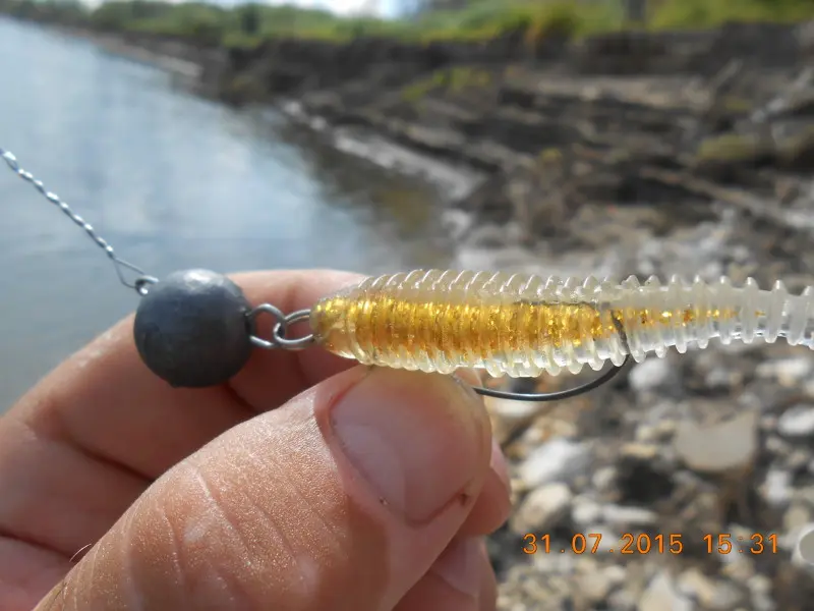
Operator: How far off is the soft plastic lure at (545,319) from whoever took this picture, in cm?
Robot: 12.5 cm
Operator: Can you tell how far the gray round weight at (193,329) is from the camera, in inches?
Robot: 5.6 in
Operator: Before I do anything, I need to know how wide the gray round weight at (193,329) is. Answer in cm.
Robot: 1.5 cm
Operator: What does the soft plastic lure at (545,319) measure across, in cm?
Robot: 1.1 cm
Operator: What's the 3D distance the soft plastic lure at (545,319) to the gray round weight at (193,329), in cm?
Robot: 4.6 cm
